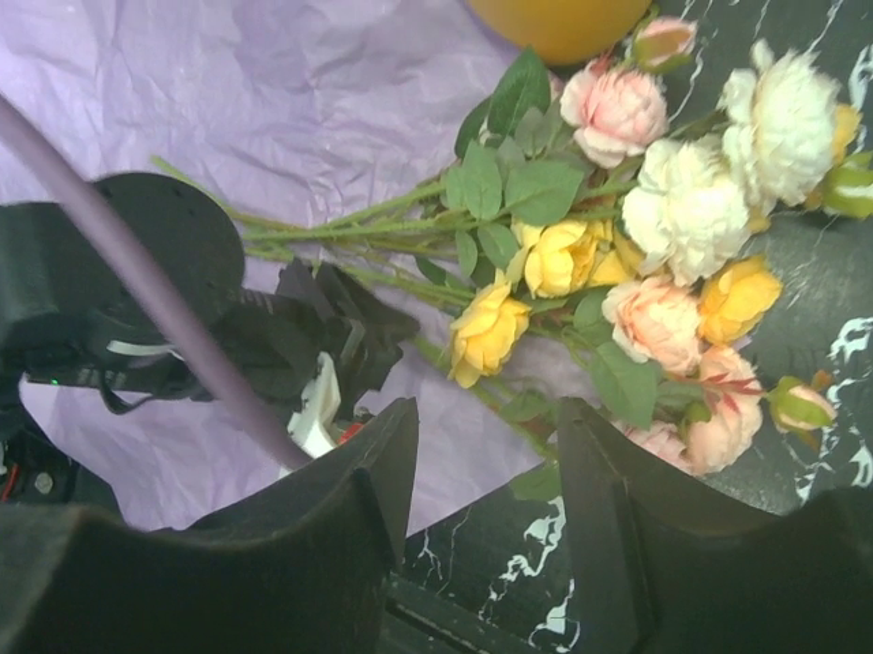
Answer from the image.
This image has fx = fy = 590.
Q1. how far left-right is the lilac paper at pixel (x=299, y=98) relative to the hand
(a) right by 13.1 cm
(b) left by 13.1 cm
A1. b

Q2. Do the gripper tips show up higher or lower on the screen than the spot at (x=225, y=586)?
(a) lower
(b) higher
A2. b

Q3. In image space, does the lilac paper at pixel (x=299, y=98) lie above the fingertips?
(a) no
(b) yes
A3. b

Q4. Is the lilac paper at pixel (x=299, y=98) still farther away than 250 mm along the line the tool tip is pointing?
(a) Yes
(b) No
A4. a

